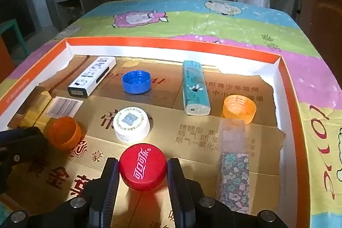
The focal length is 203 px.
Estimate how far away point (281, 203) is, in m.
0.11
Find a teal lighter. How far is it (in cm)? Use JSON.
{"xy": [194, 88], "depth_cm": 18.6}
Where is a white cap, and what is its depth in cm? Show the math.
Position in the image: (131, 128)
Endpoints: (114, 130), (148, 119)
Apparent span = √((148 − 114)² + (130 − 119)²) = 36 px
Real span ≈ 2.9 cm
Depth = focal length × real span ÷ apparent span = 203 × 2.9 ÷ 36 = 16.4 cm
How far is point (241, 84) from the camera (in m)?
0.20
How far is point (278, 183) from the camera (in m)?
0.12
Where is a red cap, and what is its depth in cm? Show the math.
Position in the image: (143, 170)
Endpoints: (142, 143), (142, 191)
Apparent span = 191 − 143 = 48 px
Real span ≈ 3.0 cm
Depth = focal length × real span ÷ apparent span = 203 × 3.0 ÷ 48 = 12.7 cm
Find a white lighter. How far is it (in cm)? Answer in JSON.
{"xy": [92, 76], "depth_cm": 22.0}
